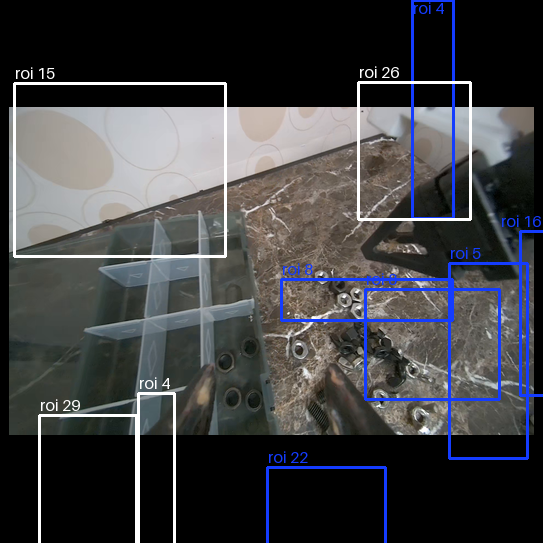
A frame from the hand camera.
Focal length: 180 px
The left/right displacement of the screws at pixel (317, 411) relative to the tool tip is 57 mm right.
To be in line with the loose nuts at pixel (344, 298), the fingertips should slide 116 mm right.
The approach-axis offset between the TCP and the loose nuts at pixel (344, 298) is 174 mm.
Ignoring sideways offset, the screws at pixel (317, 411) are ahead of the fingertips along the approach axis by 62 mm.
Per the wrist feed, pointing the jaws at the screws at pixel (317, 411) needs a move down.
